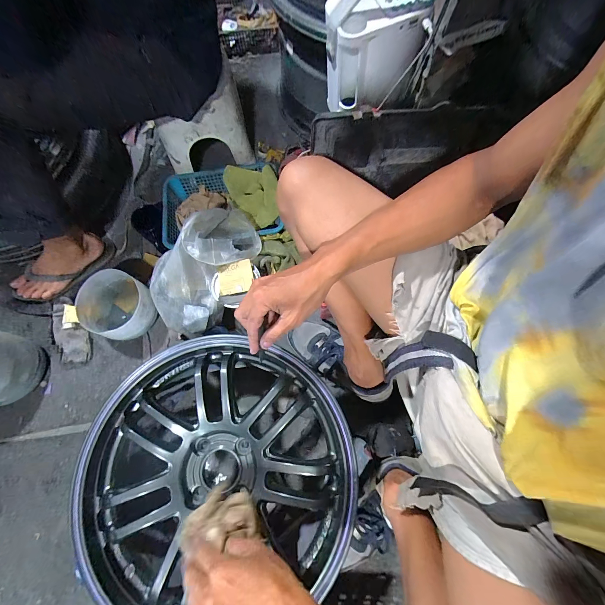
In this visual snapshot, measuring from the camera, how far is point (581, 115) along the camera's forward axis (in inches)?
7.67

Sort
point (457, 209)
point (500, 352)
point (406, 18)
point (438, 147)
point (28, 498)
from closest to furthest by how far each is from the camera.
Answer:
point (500, 352) < point (457, 209) < point (406, 18) < point (438, 147) < point (28, 498)

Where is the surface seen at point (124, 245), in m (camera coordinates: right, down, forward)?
(-0.494, -0.158, 0.775)

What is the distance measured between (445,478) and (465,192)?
0.364 metres

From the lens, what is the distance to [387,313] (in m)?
0.419

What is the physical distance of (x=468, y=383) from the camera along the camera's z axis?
12.64 inches

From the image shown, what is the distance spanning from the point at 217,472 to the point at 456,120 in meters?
0.821

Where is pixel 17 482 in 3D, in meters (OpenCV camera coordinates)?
(-0.609, 0.386, 0.599)

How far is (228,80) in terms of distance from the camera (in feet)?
2.193

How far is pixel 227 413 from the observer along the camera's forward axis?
1.545ft

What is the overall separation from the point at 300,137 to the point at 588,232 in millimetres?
840

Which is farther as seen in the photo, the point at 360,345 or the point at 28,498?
the point at 28,498

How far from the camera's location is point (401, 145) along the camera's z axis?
50.7 centimetres

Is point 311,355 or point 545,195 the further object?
point 311,355

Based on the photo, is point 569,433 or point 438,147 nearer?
point 569,433

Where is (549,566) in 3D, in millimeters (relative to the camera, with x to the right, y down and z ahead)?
(242, 259, 275)

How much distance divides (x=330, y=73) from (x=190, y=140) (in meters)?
0.398

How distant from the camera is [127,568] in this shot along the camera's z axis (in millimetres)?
424

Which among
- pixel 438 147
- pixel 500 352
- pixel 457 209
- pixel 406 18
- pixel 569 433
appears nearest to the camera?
pixel 569 433

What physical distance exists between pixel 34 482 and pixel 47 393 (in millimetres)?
183

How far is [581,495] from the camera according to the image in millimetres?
198

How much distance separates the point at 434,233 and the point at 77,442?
826 mm

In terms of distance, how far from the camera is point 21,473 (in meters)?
0.604
